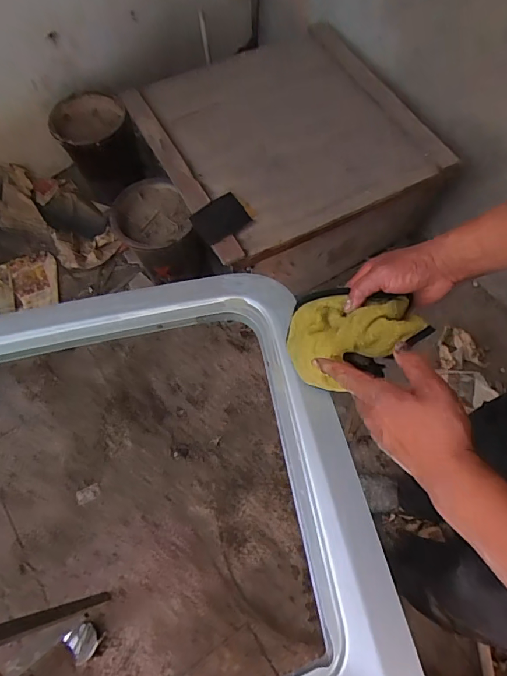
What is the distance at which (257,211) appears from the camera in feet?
3.730

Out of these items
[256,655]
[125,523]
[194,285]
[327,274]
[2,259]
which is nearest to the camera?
[194,285]

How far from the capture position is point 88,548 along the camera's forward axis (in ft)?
3.893

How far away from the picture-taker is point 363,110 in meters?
1.352

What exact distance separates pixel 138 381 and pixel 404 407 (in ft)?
3.685

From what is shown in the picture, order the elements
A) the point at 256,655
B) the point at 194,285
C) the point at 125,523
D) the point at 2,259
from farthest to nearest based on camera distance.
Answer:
1. the point at 2,259
2. the point at 125,523
3. the point at 256,655
4. the point at 194,285

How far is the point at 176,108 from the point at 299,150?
379 mm

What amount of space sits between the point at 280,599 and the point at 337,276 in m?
0.983

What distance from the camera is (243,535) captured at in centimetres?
119.0

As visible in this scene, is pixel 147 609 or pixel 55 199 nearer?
pixel 147 609

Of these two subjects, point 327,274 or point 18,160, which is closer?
point 327,274

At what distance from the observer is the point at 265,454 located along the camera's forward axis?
1.287 meters

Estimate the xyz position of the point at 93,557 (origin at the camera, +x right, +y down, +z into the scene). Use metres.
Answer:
(-0.429, 0.590, 1.178)

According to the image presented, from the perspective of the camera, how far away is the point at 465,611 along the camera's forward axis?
0.654 m

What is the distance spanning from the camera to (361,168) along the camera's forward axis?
1289 millimetres

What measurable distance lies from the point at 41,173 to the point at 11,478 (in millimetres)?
1208

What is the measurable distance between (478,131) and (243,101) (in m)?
0.648

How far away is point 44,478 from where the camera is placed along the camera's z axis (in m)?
1.267

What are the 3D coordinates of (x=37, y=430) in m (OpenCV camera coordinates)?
(-0.657, 0.283, 1.336)

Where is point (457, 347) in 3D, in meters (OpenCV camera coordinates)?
(0.636, 0.028, 1.368)

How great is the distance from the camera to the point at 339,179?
128.6 centimetres

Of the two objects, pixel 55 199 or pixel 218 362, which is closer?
pixel 218 362

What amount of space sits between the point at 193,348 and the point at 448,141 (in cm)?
99.7
